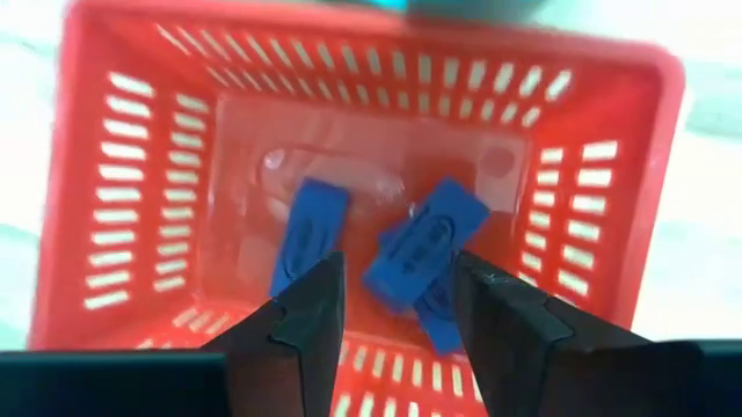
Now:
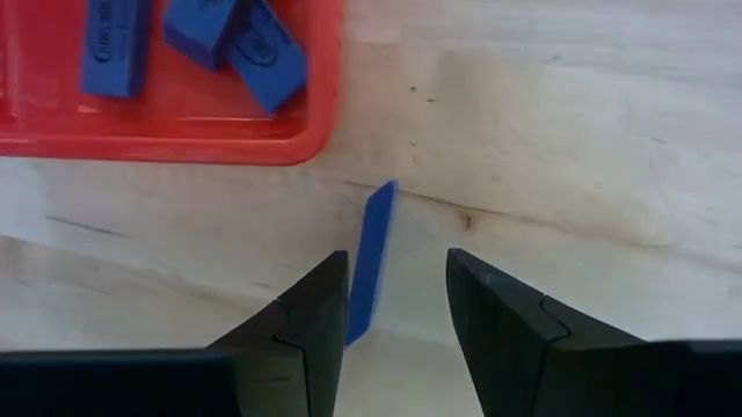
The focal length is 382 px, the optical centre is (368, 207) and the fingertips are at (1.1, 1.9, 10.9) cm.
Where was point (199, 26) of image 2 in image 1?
[400, 287]
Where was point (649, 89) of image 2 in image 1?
out of view
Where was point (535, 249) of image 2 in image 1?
out of view
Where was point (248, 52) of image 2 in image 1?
[431, 303]
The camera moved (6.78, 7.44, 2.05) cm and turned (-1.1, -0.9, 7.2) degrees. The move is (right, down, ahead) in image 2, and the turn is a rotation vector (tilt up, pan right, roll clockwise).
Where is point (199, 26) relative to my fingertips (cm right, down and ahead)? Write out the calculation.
In image 1: (400, 287)
Lens distortion: small
Corrected for the turn = (400, 287) rotated by (1.1, 0.9, -7.2) degrees = (415, 275)
Parallax in y = 275 − 26 = 249 px
Pixels from centre = 275 − 207 = 68 px
Depth = (focal length × move down − pixels from centre × move ahead) ÷ parallax = (382 × 7.44 − 68 × 2.05) ÷ 249 = (2842.08 − 139.4) ÷ 249 = 2702.68 ÷ 249 = 10.9 cm
Right of the camera = (x − centre x) × depth ÷ focal length = (199 − 368) × 10.9 ÷ 382 = -4.8 cm
Down from the camera = (y − centre y) × depth ÷ focal length = (26 − 207) × 10.9 ÷ 382 = -5.2 cm
Offset = (right, down, depth) − fingertips = (-4.8, -5.2, 10.9) − (1.1, 1.9, 10.9) = (-5.9, -7.1, 0.0) cm
Between the fingers? no
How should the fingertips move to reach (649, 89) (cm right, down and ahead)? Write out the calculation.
In image 1: out of view, so can't triangulate
Estimated depth ≈ 10.6 cm
Right of the camera = (x − centre x) × depth ÷ focal length = (649 − 368) × 10.6 ÷ 382 = 7.8 cm
Down from the camera = (y − centre y) × depth ÷ focal length = (89 − 207) × 10.6 ÷ 382 = -3.3 cm
Offset = (right, down, depth) − fingertips = (7.8, -3.3, 10.6) − (1.1, 1.9, 10.9) = (6.7, -5.2, -0.3) cm
Between the fingers? no
